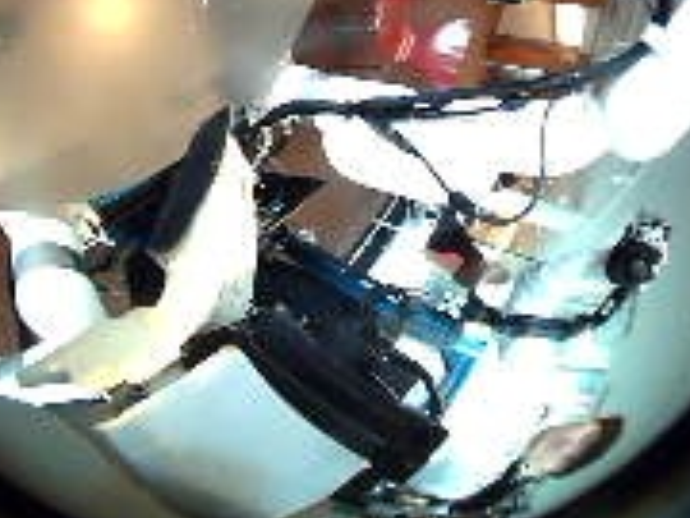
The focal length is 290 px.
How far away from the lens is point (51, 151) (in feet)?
0.766

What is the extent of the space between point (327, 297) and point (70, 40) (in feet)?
2.607

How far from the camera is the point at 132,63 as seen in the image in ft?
0.747

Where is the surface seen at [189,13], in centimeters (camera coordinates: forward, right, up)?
(22.8, -19.2, 25.9)

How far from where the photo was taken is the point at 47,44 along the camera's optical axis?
149mm

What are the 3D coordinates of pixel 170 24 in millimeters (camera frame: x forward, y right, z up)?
(223, -209, 235)

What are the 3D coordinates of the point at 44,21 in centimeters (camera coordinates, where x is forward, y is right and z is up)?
(12.9, -29.7, 15.7)

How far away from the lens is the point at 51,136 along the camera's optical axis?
0.221 m

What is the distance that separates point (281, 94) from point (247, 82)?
0.221 feet

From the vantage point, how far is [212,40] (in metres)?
0.277

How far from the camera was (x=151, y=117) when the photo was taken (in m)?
0.294

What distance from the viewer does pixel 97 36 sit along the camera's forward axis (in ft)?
0.586

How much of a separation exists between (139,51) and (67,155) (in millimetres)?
155

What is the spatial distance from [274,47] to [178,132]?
199 mm

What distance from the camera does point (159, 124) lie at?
31.0cm

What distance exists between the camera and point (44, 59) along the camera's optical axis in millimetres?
158

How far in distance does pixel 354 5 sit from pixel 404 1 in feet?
1.314
